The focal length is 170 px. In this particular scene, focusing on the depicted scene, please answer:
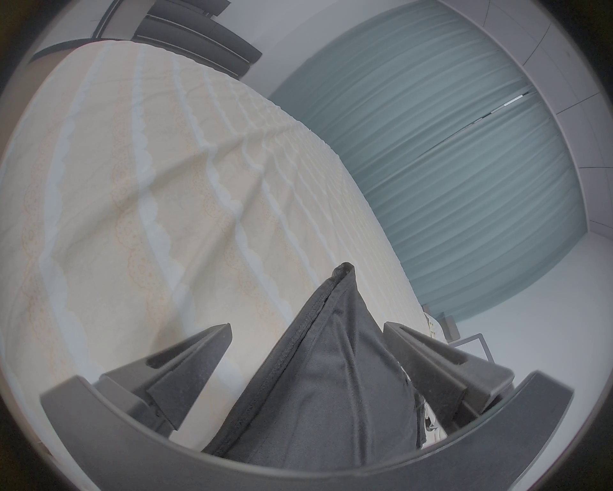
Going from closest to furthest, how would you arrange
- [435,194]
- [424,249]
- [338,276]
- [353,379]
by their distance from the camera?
[353,379] → [338,276] → [435,194] → [424,249]

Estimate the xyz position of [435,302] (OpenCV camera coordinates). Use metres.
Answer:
(1.339, 0.587, 1.403)

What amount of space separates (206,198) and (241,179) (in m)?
0.06

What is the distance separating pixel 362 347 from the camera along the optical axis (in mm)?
217

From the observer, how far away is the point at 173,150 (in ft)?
0.41

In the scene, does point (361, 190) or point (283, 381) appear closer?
point (283, 381)

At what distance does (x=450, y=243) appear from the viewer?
121.5cm

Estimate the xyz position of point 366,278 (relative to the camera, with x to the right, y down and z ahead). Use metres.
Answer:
(0.143, 0.077, 0.376)

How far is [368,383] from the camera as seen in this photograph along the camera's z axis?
0.608ft

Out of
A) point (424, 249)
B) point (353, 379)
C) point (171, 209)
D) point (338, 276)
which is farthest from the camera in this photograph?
point (424, 249)

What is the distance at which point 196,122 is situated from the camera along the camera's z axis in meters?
0.17

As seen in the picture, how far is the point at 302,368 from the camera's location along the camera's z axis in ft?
0.43

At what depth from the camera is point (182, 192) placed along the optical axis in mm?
122

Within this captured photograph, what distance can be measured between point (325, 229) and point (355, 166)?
1400 millimetres

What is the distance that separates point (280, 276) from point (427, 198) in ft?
5.20

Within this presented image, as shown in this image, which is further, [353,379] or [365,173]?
[365,173]

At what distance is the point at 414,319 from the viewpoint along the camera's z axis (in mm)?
703

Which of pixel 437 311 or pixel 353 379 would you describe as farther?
pixel 437 311

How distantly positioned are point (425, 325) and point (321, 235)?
3.937 feet

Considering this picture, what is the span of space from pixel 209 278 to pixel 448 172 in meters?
1.75

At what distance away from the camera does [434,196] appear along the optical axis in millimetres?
1198

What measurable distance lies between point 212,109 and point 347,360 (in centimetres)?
42.4

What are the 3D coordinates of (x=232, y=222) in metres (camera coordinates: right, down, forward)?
(-0.070, -0.023, 0.151)
